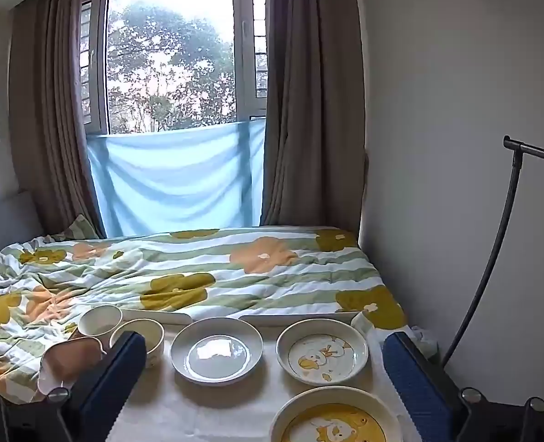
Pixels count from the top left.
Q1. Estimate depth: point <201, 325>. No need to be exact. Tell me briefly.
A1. The depth of point <201, 325> is 53 cm.

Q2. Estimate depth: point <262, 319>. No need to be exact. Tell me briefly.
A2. The depth of point <262, 319> is 55 cm.

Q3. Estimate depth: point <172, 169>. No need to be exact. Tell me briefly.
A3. The depth of point <172, 169> is 161 cm.

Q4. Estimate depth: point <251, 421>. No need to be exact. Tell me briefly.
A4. The depth of point <251, 421> is 35 cm.

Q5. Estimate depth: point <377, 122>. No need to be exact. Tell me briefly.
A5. The depth of point <377, 122> is 125 cm.

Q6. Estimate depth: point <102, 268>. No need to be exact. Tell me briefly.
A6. The depth of point <102, 268> is 108 cm.

